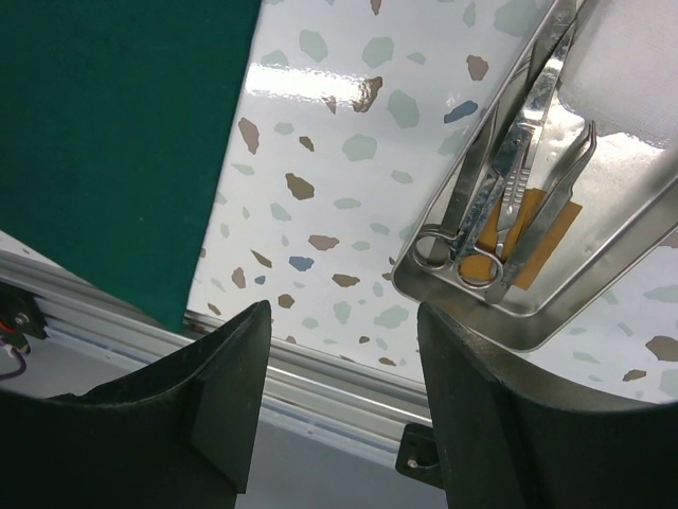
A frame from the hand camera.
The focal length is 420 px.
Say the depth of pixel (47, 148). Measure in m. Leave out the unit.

0.299

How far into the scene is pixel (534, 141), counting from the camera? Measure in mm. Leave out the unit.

185

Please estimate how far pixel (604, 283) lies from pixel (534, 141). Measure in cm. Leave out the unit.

7.3

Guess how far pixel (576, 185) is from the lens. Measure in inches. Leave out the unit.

7.5

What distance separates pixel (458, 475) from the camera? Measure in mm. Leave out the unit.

97

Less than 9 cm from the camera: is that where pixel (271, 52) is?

nope

